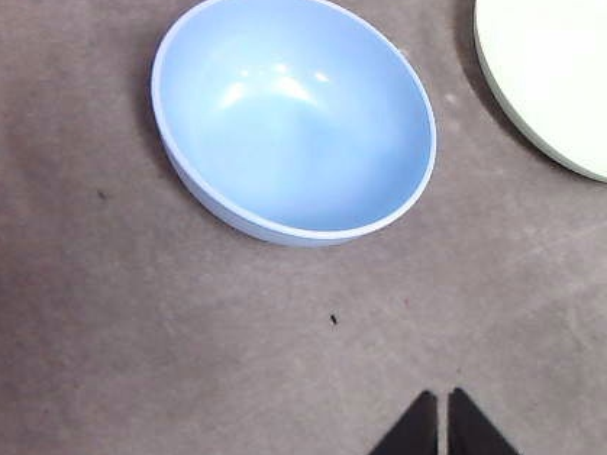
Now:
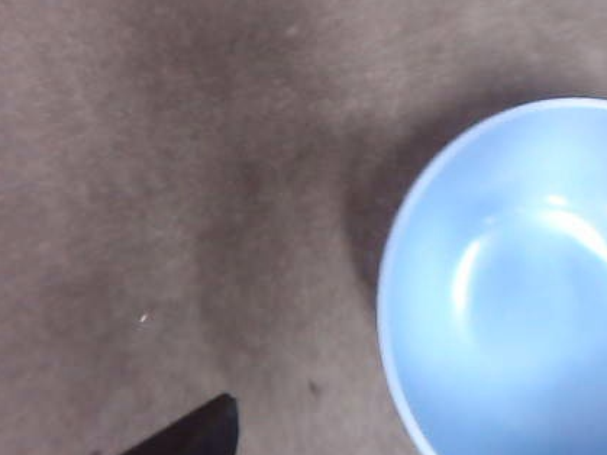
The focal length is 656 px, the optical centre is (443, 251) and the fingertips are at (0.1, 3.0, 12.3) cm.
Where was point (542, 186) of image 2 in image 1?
[267, 53]
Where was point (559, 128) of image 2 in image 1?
[279, 9]
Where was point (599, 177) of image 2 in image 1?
[308, 50]
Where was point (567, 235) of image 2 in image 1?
[288, 94]
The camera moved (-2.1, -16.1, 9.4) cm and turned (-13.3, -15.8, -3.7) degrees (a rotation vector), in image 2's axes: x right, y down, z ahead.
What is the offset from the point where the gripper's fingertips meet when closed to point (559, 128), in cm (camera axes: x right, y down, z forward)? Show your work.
Same point in image 1: (279, 9)
Lens distortion: small
With the camera's turn undone = (279, 9) rotated by (13.3, 15.8, 3.7) degrees = (478, -180)
Parallax in y = -180 − 128 = -308 px
Pixels from centre = -180 − 251 = -431 px
Depth = (focal length × move down − pixels from centre × move ahead) ÷ parallax = (656 × (-16.1) − (-431) × 9.4) ÷ (-308) = (-10561.6 − (-4051.4)) ÷ (-308) = -6510.2 ÷ (-308) = 21.1 cm
Right of the camera = (x − centre x) × depth ÷ focal length = (559 − 443) × 21.1 ÷ 656 = 3.7 cm
Down from the camera = (y − centre y) × depth ÷ focal length = (128 − 251) × 21.1 ÷ 656 = -4.0 cm
From the fingertips = (right, down, depth) − fingertips = (3.7, -4.0, 21.1) − (0.1, 3.0, 12.3) = (3.6, -7.0, 8.8) cm
Between the fingers? no
